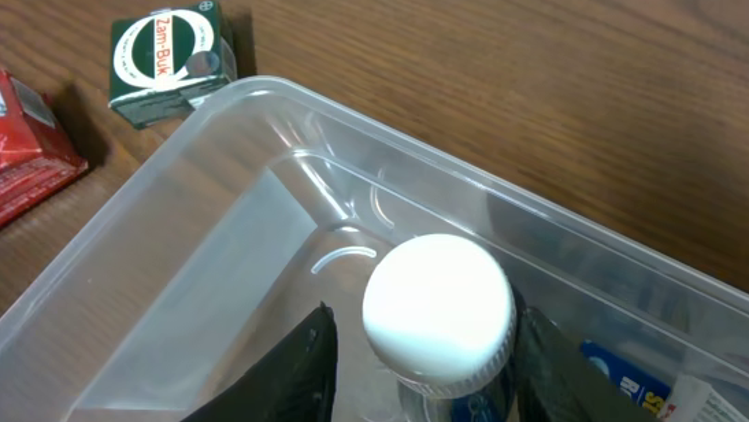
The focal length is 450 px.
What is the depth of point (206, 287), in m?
0.153
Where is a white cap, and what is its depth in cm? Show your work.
Position in the image: (437, 299)
Edge pixels: (438, 234), (438, 396)
Apparent size = 396 - 234 = 162 px
Actual size ≈ 2.9 cm
Distance = focal length * actual size / apparent size = 450 * 2.9 / 162 = 8.1 cm
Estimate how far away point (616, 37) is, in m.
0.254
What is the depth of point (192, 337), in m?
0.159
